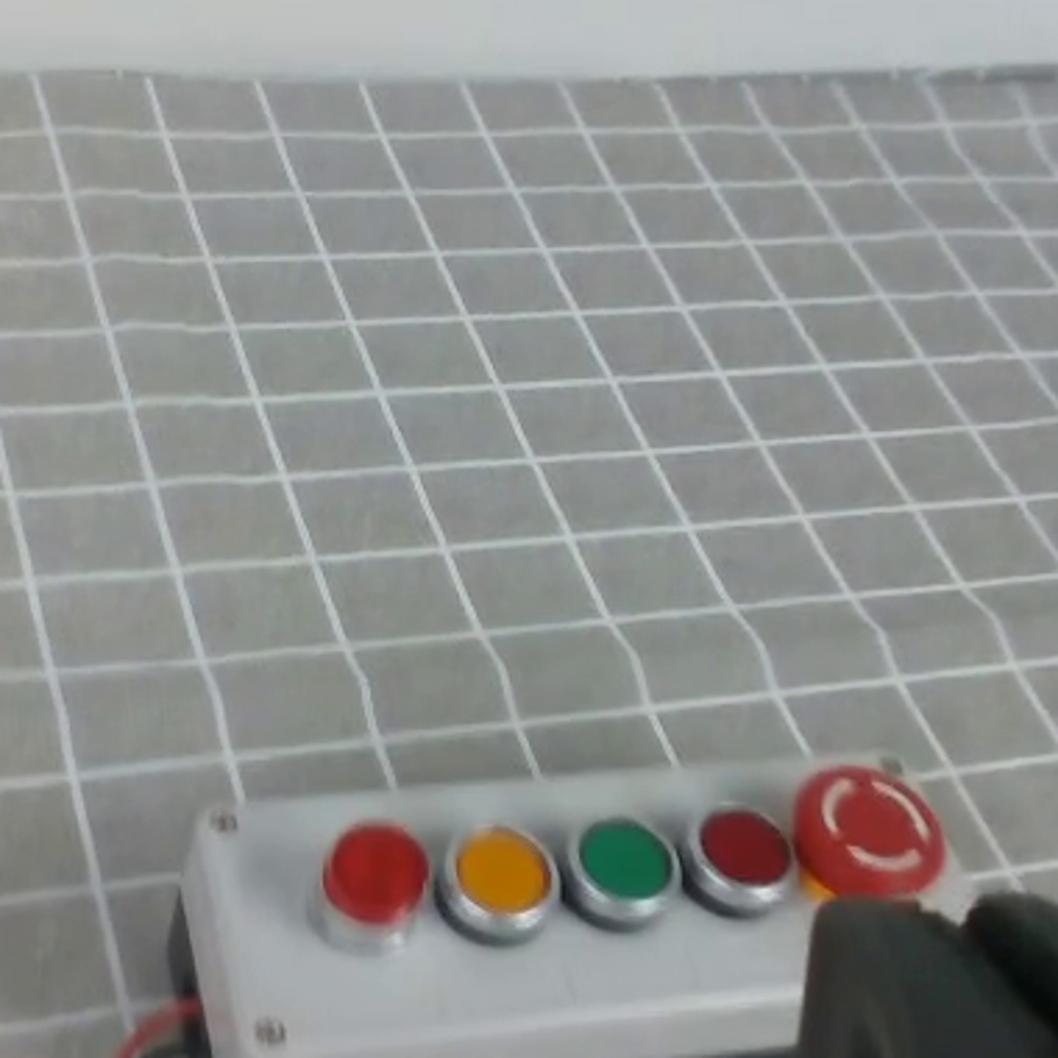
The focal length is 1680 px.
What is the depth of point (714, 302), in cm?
71.5
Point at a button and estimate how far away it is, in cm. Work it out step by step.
Pixel: (867, 831)
Endpoints: (794, 831), (942, 831)
Apparent span = 942 - 794 = 148 px
Real span ≈ 3.9 cm
Depth = focal length * real span / apparent span = 1680 * 3.9 / 148 = 44.3 cm
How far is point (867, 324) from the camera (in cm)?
72.3
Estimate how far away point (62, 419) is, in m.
0.60
